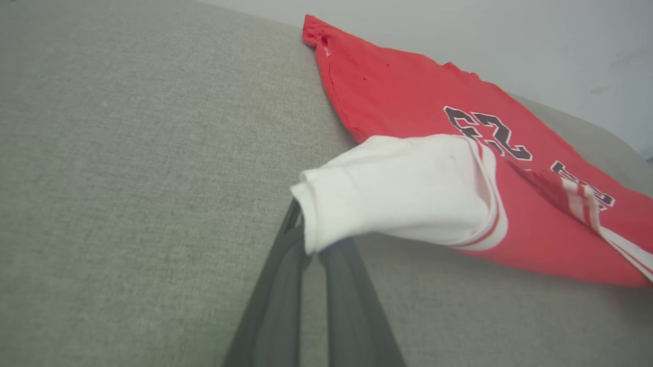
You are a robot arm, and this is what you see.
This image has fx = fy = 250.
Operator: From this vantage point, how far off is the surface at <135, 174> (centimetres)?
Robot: 15.0 centimetres
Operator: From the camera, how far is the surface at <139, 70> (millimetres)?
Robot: 206 millimetres
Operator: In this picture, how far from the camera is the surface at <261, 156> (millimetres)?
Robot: 181 millimetres
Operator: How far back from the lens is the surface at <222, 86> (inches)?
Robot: 8.5 inches
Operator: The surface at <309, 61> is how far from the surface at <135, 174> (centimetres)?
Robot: 21.0 centimetres
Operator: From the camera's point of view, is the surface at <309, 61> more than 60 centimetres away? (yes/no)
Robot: No
